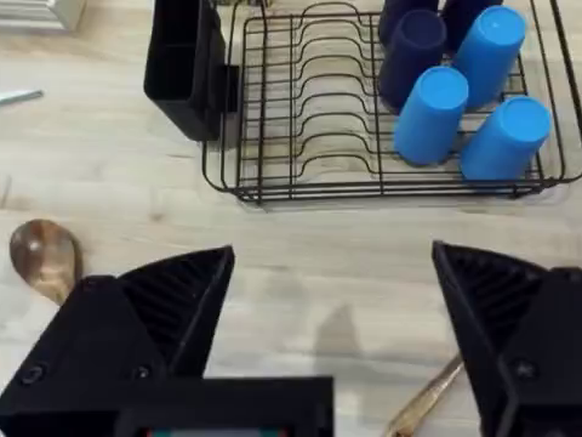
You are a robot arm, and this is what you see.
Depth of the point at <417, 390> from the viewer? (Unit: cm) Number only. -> 47.0
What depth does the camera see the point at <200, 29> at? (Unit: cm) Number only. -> 47.7
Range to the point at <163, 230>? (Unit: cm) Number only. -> 55.5
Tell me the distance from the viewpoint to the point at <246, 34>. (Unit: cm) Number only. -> 62.7
